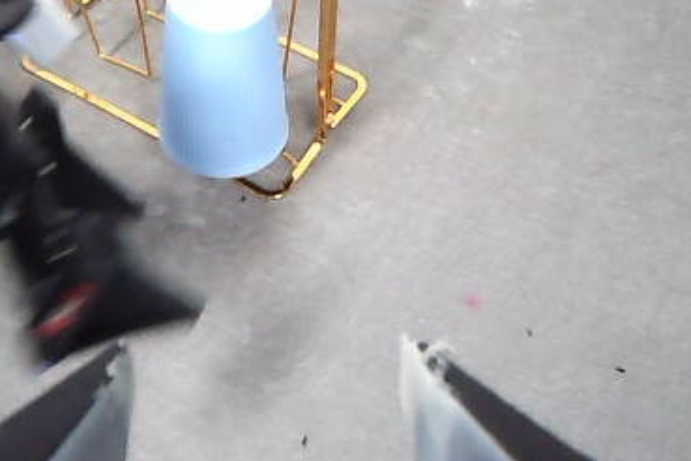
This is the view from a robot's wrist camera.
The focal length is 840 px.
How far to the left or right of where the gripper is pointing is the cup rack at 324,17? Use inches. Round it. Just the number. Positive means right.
+1
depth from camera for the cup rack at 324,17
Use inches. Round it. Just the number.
19
